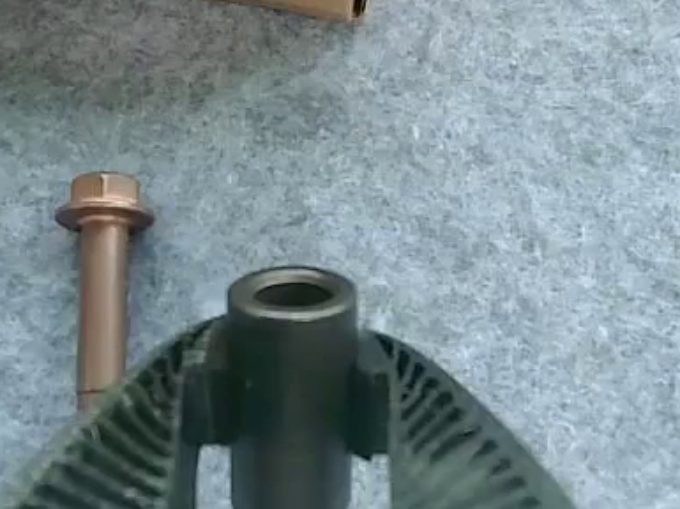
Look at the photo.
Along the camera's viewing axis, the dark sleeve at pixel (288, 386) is 0.113 meters out.
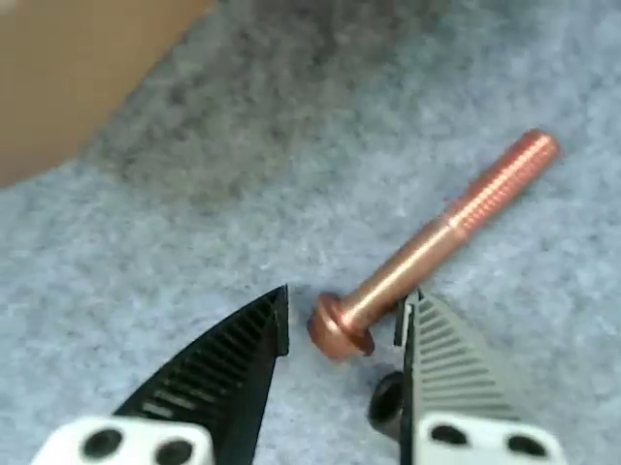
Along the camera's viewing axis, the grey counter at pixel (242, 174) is 0.112 meters out.
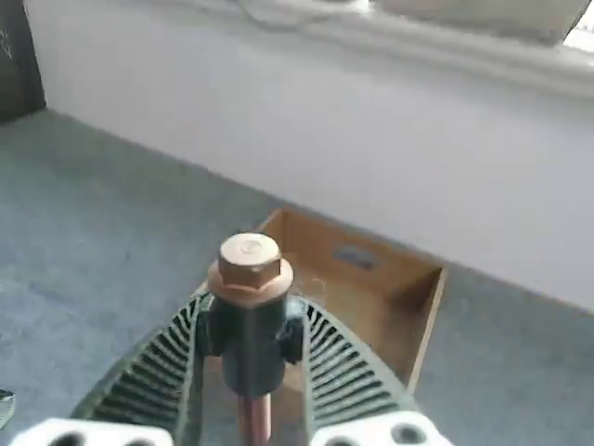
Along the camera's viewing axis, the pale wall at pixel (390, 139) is 0.486 meters out.
